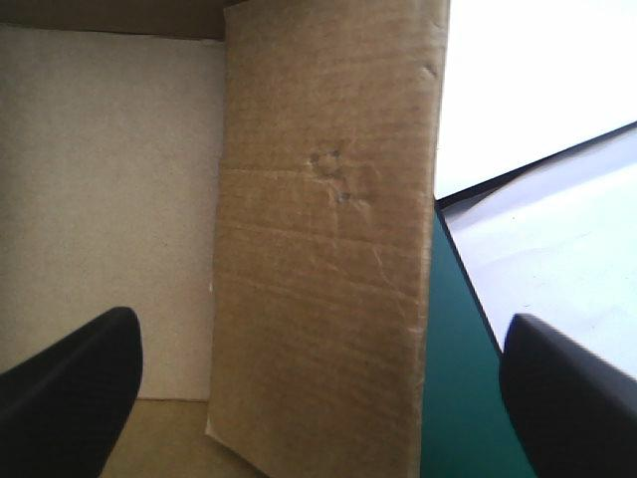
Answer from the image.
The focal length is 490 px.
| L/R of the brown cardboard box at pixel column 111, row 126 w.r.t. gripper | left |
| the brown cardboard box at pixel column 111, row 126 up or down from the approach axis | up |
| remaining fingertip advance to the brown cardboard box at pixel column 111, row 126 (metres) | 0.14 |
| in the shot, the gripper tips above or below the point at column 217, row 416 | above |
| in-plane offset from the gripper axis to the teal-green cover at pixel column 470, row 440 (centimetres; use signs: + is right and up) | (7, -12) |
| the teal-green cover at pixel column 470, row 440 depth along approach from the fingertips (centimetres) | 9 |
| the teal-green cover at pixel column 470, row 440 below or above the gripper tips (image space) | below |
